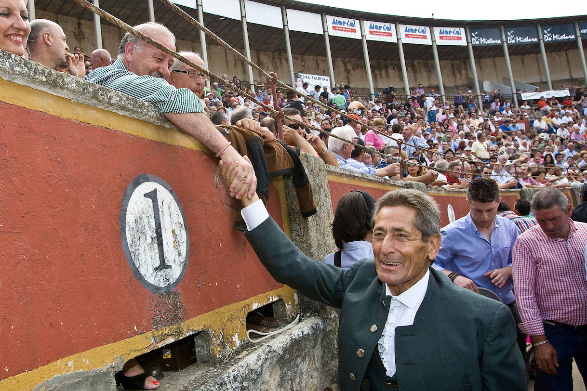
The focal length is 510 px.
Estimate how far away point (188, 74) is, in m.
3.324
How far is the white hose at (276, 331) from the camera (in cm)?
308.6
